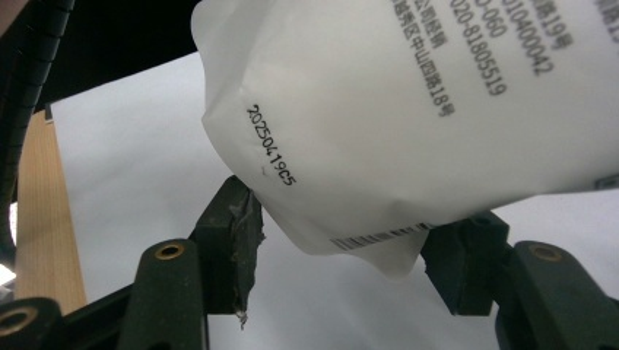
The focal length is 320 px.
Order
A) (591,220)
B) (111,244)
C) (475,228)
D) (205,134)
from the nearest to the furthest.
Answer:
(475,228) → (591,220) → (111,244) → (205,134)

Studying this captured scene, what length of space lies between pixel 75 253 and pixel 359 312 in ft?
0.518

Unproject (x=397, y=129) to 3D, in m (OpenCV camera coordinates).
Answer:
(0.016, -0.008, 0.059)

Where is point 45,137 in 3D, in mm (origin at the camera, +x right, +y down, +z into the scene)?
(-229, -32, 274)

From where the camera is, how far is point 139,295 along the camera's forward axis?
5.4 centimetres

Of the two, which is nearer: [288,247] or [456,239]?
[456,239]

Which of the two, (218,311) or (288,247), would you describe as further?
(288,247)

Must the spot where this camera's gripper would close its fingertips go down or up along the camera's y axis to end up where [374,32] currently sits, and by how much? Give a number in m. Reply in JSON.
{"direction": "up", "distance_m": 0.032}

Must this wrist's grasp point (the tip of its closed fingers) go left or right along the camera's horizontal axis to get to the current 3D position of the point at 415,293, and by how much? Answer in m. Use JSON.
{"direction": "right", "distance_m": 0.036}

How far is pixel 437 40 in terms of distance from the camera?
5.3cm

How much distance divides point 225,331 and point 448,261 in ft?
0.326

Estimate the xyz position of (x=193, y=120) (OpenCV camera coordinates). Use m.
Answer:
(-0.094, -0.044, 0.257)

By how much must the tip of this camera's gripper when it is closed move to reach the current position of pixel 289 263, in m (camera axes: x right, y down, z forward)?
(-0.018, 0.036, 0.041)

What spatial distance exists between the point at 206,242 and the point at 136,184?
0.166m

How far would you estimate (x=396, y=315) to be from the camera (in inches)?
5.10

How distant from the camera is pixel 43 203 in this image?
0.211m

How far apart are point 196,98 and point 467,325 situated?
0.262 m

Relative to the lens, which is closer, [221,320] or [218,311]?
[218,311]

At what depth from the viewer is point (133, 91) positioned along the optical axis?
1.034 feet

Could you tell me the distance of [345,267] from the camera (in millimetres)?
148

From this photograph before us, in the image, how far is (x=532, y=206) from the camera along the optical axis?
15.9cm

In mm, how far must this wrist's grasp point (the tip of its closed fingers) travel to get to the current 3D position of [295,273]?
56

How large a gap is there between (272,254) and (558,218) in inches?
5.51

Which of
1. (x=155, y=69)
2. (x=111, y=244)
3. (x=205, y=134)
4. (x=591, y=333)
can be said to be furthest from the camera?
(x=155, y=69)

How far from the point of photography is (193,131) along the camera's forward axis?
0.246m

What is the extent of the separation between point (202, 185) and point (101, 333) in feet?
0.470

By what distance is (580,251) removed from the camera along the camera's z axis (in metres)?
0.138
